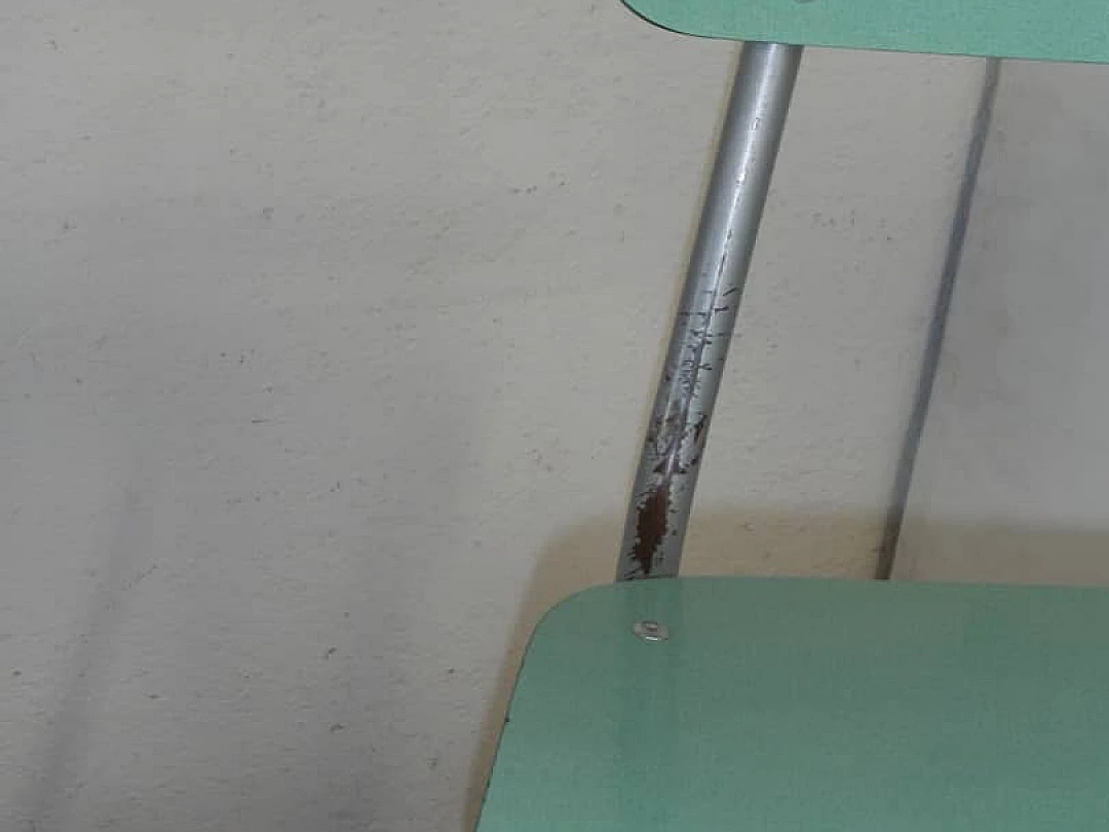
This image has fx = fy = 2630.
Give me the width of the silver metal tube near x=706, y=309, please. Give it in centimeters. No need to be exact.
Roughly 2 cm

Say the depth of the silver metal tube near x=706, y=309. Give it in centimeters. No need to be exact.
Roughly 96 cm

